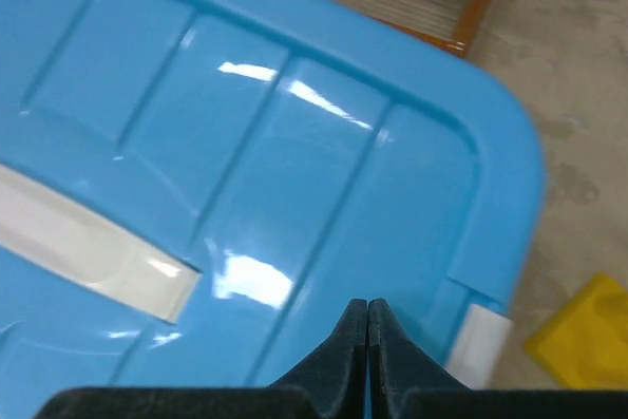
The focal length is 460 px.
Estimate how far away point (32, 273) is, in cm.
15.5
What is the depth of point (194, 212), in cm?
15.7
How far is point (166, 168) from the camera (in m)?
0.16
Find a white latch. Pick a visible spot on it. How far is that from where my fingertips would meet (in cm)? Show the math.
Where the fingertips would meet: pixel (367, 308), depth: about 15.0 cm
White latch: pixel (476, 348), depth: about 13.9 cm
Ahead = object depth - fingertip depth = 13.9 - 15.0 = -1.1 cm
Right of the fingertips: about 3.3 cm
Down from the fingertips: about 1.1 cm
Straight-line distance = sqrt(ahead^2 + right^2 + down^2) = sqrt((-1.1)^2 + 3.3^2 + 1.1^2) = 3.6 cm
